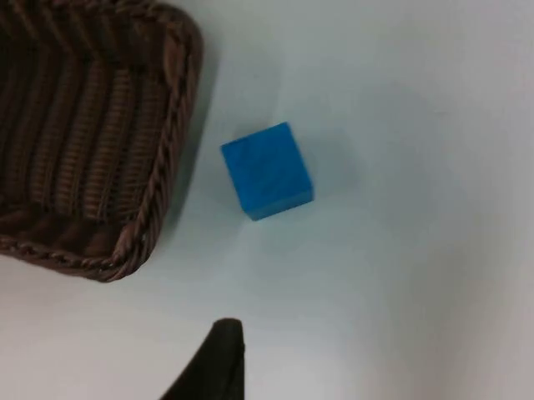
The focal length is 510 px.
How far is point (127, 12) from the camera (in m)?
0.349
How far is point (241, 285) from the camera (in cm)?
37.5
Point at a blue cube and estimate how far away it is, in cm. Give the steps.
Position in the image: (269, 175)
Edges: (234, 184), (302, 160)
Span in the image = sqrt((302 - 234)**2 + (184 - 160)**2) = 72 px
True span ~ 4.8 cm
Distance from the camera = focal length * true span / span in the image = 510 * 4.8 / 72 = 34.0 cm
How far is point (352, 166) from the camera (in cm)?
38.2
